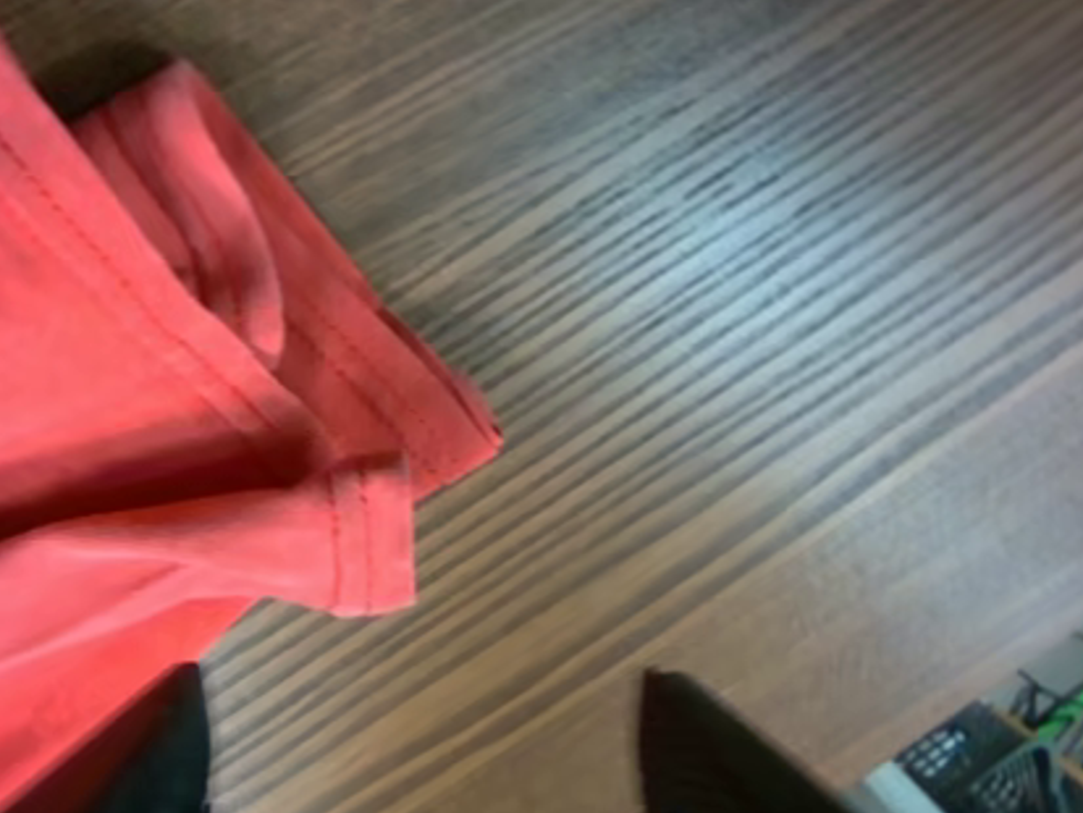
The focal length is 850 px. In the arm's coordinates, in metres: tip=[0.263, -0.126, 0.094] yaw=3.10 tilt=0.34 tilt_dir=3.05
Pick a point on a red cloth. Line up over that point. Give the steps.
Red cloth: pixel (35, 407)
Going straight down, the gripper lands at: (303, 399)
Gap right in the picture ≈ -0.048 m
Gap up in the picture ≈ 0.004 m
Picture right, in the arm's axes = (cos(yaw), sin(yaw)) = (cos(3.10), sin(3.10)) = (-0.999, 0.042)
Picture up, in the arm's axes = (-sin(yaw), cos(yaw)) = (-0.042, -0.999)
Move = gap right × picture right + gap up × picture up = -0.048 × (-0.999, 0.042) + 0.004 × (-0.042, -0.999) = (0.048, -0.006) m
Goal = tip + move = (0.263, -0.126) + (0.048, -0.006) = (0.311, -0.132) m
Length of the move = √(0.048² + (-0.006)²) = 0.048 m
Lined up already (within 0.02 m)? 0.048 ≥ 0.02, so no
